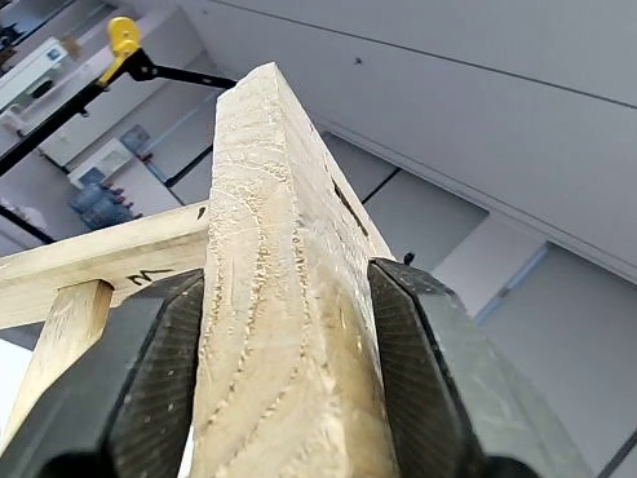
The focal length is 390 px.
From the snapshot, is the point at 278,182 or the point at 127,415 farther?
the point at 278,182

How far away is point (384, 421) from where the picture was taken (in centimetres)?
7.4

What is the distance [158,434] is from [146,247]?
95mm

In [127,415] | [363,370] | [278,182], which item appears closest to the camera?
[127,415]

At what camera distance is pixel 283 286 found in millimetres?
82

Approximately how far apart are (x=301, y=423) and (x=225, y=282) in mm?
37

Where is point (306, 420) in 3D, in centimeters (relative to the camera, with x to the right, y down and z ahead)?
(-0.2, 3.0, 6.3)

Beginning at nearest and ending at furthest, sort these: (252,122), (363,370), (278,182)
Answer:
(363,370)
(278,182)
(252,122)

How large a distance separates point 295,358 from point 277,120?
8.4 cm

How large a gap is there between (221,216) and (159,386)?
50 millimetres

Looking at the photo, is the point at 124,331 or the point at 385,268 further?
the point at 385,268

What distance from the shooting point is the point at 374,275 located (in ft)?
0.311

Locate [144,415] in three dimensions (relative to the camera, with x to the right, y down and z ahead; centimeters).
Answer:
(-2.7, 2.7, 5.9)

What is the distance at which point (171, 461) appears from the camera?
68 mm

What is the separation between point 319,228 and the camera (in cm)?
10.1

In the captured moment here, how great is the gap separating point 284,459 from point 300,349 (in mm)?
18

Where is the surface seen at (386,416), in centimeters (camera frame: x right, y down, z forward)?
(1.3, 3.4, 7.6)

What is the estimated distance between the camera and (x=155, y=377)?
64 millimetres

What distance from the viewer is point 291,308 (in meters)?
0.078

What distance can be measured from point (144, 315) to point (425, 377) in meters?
0.050

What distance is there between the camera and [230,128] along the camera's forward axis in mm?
139

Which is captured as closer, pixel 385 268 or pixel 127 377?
pixel 127 377

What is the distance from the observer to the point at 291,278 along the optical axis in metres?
0.083
